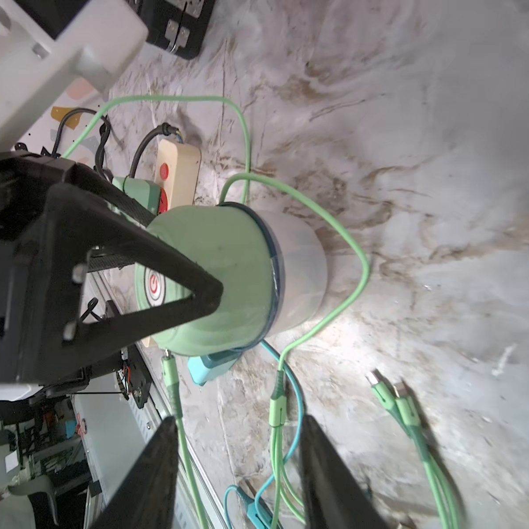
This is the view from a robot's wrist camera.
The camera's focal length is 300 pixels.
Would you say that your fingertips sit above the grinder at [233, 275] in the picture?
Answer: No.
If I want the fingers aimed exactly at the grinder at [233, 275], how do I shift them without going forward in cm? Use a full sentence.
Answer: The planar move that aligns the end effector with the grinder at [233, 275] is 0.4 centimetres to the left and 1.4 centimetres up.
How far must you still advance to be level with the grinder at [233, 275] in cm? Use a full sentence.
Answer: Along the gripper's pointing direction, the grinder at [233, 275] lies ahead of the fingertips by 7.1 centimetres.
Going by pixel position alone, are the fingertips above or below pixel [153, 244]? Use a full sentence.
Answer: The fingertips appear below pixel [153, 244] in the frame.
